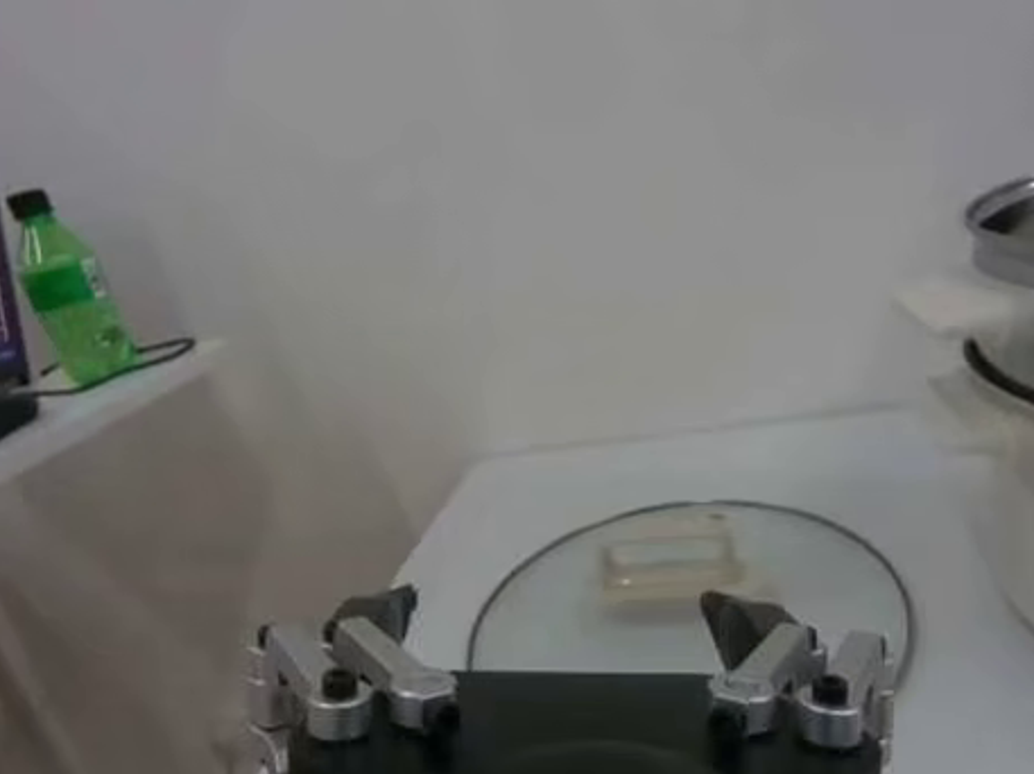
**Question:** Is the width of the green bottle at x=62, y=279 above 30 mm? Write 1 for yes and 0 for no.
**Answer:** 1

